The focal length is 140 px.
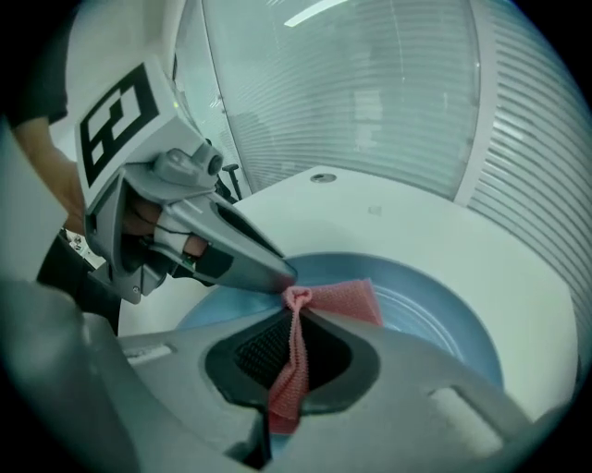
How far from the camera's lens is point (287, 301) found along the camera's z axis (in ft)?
0.35

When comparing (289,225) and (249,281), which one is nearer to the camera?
(249,281)

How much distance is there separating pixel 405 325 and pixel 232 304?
0.483ft

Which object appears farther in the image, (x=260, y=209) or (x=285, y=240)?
(x=260, y=209)

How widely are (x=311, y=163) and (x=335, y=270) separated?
0.47 m

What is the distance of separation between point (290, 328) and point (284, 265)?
1.96 inches

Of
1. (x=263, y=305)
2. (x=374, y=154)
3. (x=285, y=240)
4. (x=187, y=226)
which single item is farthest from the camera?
(x=374, y=154)

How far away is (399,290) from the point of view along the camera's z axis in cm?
9.7

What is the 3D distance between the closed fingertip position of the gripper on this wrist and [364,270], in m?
0.07

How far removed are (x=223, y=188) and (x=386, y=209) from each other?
4.047 feet

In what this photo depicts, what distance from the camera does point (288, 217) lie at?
9.10 inches

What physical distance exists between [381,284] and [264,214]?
8.36 inches

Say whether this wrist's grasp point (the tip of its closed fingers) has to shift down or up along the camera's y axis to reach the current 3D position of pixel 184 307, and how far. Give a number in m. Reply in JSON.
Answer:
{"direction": "down", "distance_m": 0.033}

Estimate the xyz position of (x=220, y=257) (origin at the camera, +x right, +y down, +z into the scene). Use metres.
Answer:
(-0.044, 0.012, 0.073)

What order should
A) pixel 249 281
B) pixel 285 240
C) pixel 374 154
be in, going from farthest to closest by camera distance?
1. pixel 374 154
2. pixel 285 240
3. pixel 249 281

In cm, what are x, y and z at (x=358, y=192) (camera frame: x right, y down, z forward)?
(12.0, -8.6, 25.6)

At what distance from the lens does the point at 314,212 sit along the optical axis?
0.750ft

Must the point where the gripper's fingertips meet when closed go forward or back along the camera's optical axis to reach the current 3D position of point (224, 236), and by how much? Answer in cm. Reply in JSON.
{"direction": "back", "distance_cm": 3.4}

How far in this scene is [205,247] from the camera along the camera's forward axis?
0.07 metres

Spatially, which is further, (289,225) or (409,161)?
(409,161)

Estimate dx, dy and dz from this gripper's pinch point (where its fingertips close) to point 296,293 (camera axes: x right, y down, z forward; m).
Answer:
(0.006, -0.005, 0.005)

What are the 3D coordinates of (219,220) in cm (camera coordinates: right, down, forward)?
(-4.9, -1.0, 8.1)

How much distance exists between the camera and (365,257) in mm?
107

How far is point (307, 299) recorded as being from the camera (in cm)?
10.8

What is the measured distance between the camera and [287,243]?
18.9 cm

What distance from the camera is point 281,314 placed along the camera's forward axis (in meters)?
0.09

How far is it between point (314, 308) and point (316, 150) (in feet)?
1.57
